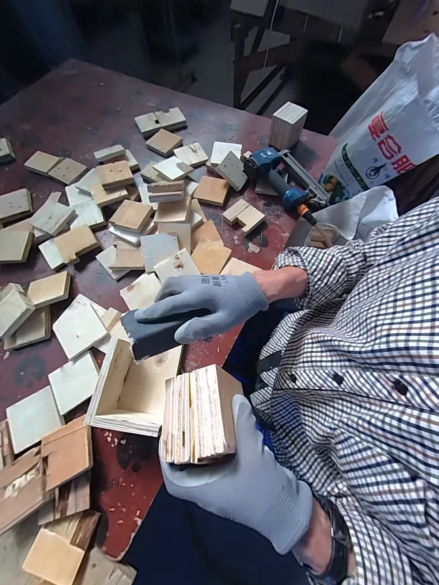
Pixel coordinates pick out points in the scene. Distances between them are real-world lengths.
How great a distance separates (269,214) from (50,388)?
66.9 centimetres

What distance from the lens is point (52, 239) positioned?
1.922 feet

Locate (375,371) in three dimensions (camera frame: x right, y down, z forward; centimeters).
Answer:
(15.8, 7.8, 21.8)

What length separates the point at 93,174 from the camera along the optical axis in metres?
0.632

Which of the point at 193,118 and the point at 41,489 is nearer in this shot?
the point at 41,489

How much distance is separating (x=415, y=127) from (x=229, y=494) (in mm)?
1194

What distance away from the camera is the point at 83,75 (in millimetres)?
812

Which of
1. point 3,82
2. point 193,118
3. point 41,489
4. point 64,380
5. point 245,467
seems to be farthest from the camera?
point 3,82

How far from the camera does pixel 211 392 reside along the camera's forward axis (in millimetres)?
255

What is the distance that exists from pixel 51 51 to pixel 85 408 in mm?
1862

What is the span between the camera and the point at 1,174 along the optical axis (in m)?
0.682

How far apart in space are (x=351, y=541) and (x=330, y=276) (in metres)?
0.295

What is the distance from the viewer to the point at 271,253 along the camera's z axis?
0.573 meters

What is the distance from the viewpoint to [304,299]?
13.72 inches

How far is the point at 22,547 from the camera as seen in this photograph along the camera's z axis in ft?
1.305

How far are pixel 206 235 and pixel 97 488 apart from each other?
57.1cm

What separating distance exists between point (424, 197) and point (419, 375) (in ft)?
5.436

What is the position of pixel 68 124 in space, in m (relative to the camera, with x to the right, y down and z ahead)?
(-0.529, -0.598, 0.765)

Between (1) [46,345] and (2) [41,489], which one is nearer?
(2) [41,489]

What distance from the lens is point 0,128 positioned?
74.9cm

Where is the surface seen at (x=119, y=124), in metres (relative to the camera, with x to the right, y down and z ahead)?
(-0.347, -0.594, 0.755)

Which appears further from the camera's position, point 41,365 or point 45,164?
point 45,164

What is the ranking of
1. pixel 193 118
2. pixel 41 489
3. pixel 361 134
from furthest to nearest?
pixel 361 134
pixel 193 118
pixel 41 489
